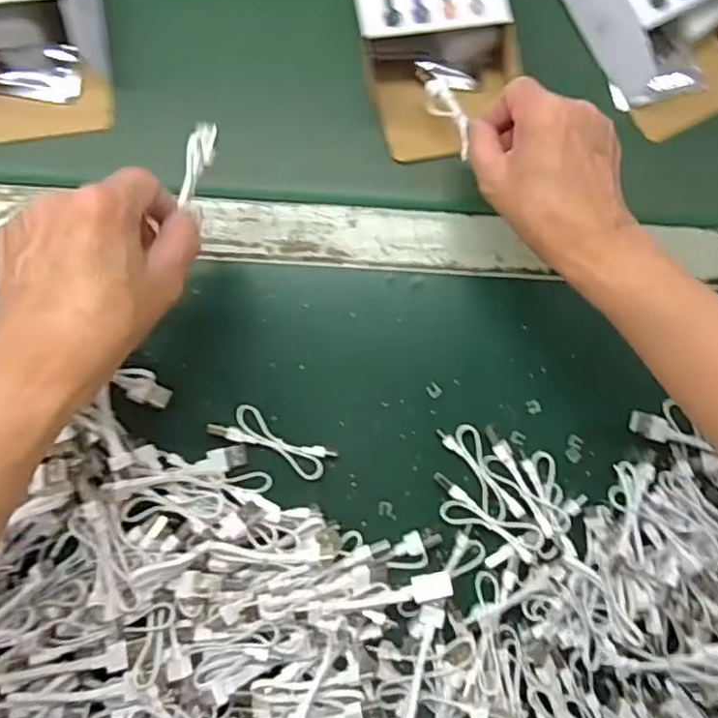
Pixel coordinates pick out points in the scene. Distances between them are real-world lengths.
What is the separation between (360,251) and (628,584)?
27.0cm

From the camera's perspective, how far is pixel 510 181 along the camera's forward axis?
1.051ft

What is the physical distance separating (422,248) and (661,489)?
219 mm

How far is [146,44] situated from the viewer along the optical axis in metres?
0.458

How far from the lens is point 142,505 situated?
390 mm

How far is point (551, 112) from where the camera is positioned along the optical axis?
0.999ft

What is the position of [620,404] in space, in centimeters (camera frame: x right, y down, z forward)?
(17.7, 3.1, 40.5)

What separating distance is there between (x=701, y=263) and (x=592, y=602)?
23.7 centimetres

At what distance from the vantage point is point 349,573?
381 mm

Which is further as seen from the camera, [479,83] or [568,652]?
[479,83]

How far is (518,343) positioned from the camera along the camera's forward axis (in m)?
0.407

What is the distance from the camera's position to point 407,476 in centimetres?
40.4

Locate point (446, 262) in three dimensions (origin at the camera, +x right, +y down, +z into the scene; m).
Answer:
(0.061, -0.066, 0.415)

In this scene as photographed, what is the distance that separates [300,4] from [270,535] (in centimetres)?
40.1

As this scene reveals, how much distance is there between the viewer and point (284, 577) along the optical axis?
0.374m

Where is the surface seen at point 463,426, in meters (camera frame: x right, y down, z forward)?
(0.068, 0.042, 0.397)

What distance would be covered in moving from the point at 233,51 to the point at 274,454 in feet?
1.033

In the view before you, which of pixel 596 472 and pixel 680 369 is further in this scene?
pixel 596 472

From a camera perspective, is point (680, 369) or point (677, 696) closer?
point (680, 369)

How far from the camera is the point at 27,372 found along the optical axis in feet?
0.892

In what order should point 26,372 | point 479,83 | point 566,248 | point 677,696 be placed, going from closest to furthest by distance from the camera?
point 26,372 → point 566,248 → point 677,696 → point 479,83

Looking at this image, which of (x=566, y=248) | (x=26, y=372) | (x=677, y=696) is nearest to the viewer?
(x=26, y=372)

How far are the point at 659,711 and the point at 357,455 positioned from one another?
0.761 ft
